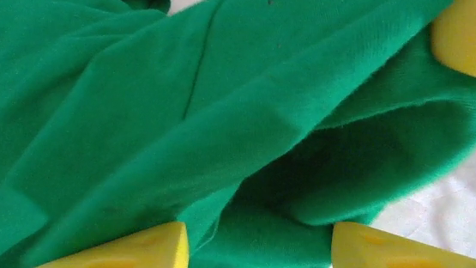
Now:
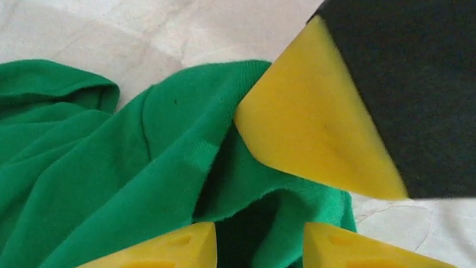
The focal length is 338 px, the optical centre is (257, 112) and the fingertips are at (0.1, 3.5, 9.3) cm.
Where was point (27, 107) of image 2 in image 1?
out of view
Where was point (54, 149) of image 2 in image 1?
[111, 35]
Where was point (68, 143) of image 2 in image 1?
[123, 34]
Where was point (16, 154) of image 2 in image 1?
[72, 30]
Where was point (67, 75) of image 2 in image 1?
out of view
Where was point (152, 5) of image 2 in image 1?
out of view
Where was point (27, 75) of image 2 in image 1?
out of view
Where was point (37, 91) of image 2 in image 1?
out of view
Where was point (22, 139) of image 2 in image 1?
[79, 18]
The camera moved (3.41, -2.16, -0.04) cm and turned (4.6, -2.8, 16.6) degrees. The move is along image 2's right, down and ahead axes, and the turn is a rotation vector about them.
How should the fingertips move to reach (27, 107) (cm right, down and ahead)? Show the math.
In image 1: out of view, so can't triangulate
Depth ≈ 21.6 cm
Right of the camera ≈ -14.9 cm
Down from the camera ≈ -0.3 cm
From the fingertips = (right, down, depth) - fingertips = (-14.9, -0.3, 21.6) - (0.1, 3.5, 9.3) = (-15.0, -3.8, 12.3) cm
Between the fingers? no
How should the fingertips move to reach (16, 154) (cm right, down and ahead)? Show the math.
In image 1: (72, 30)
Lens distortion: small
With the camera's turn undone = (72, 30) rotated by (-4.6, 2.8, -16.6) degrees = (83, 111)
Parallax in x = 83 - 16 = 67 px
Pixels from centre = 83 - 257 = -174 px
Depth = (focal length × move right - pixels from centre × move ahead) / parallax = (338 × 3.41 - (-174) × (-0.04)) / 67 = (1152.58 - 6.96) / 67 = 1145.62 / 67 = 17.1 cm
Right of the camera ≈ -12.4 cm
Down from the camera ≈ 2.1 cm
From the fingertips = (right, down, depth) - fingertips = (-12.4, 2.1, 17.1) - (0.1, 3.5, 9.3) = (-12.5, -1.4, 7.8) cm
Between the fingers? no
